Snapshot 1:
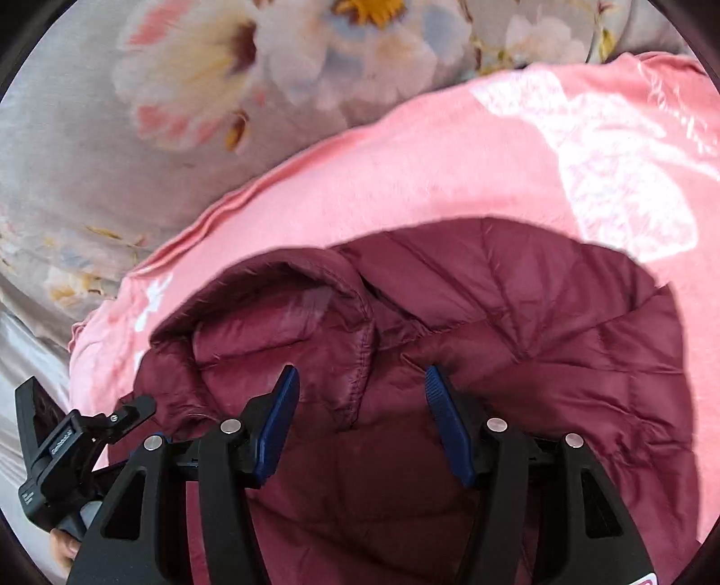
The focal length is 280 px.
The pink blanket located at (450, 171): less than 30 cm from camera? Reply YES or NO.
YES.

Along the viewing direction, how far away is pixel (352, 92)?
Depth: 23.4 cm.

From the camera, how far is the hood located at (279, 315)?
The hood located at (279, 315) sits about 18.5 cm away.

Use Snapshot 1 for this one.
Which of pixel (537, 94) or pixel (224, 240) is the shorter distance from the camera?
That would be pixel (537, 94).

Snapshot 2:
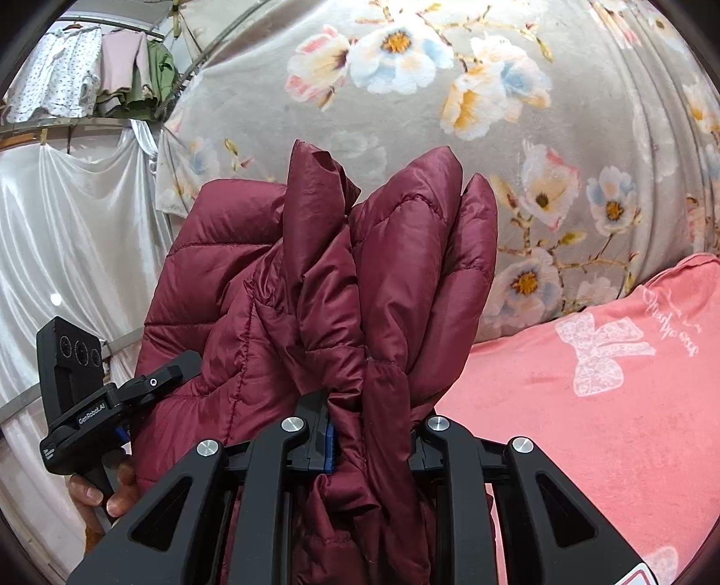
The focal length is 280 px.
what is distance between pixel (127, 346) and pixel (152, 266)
About 25.0 cm, straight-line.

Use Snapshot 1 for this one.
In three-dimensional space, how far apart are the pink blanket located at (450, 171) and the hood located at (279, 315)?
About 16.3 cm.

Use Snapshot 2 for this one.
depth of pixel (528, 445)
Looks like 6.6 cm.

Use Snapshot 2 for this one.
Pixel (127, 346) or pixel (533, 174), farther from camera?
Pixel (127, 346) is more distant.

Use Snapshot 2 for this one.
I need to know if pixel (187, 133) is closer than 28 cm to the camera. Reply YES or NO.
NO.

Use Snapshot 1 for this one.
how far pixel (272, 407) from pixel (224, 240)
~27.8 cm

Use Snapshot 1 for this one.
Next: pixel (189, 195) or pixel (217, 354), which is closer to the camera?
pixel (217, 354)

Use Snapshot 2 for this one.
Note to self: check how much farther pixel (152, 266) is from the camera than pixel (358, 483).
It's 56.8 cm deeper.

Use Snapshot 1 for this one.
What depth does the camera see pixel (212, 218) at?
The depth is 33.2 cm.

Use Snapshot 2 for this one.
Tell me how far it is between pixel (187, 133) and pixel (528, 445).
93.8 cm or so.

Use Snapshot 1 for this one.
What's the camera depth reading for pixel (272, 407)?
Close to 8.8 cm.

